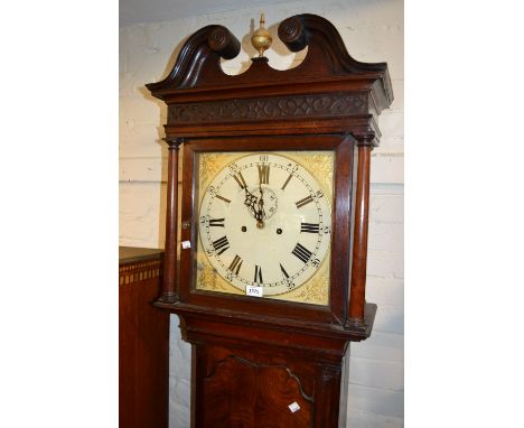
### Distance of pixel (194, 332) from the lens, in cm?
125.2 cm.

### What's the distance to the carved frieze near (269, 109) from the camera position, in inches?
That's 43.8 in.

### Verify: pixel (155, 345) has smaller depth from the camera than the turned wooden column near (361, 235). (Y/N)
N

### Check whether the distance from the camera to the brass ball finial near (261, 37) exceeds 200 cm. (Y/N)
N

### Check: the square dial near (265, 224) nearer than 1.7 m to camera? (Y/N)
Y

